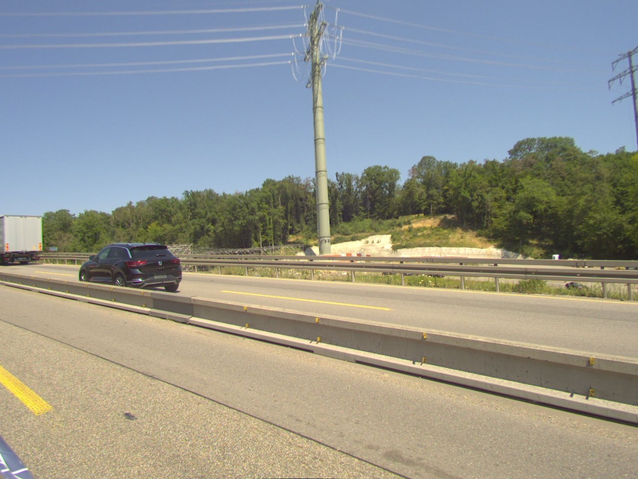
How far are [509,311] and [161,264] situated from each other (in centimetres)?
816

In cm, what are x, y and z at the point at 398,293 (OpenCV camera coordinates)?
(218, 145, 1108)

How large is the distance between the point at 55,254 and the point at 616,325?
3813 cm

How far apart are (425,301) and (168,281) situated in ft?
21.1

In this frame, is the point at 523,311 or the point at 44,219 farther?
the point at 44,219

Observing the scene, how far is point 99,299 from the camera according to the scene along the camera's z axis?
986 centimetres

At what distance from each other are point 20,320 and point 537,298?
37.3 feet

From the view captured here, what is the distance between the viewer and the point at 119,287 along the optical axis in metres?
11.1

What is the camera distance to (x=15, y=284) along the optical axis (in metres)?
14.5

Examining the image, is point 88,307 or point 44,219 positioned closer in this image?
point 88,307

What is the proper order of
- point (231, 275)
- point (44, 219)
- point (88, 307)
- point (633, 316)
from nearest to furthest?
point (633, 316) < point (88, 307) < point (231, 275) < point (44, 219)

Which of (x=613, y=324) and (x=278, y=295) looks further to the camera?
(x=278, y=295)

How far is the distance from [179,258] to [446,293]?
725 cm

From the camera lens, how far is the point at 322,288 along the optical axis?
40.7 ft

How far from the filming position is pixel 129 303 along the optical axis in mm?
8900

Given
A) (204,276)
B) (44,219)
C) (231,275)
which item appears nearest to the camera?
(204,276)

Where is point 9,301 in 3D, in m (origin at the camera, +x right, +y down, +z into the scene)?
(-8.67, 1.69, 10.80)

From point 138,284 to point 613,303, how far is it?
1125 centimetres

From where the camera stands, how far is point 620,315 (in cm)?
743

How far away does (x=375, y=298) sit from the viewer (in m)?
10.2

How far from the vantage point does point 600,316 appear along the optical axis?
7533 mm

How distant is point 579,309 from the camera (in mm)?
8231

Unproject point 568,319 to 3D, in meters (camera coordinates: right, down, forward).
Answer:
(4.49, 1.40, 7.36)
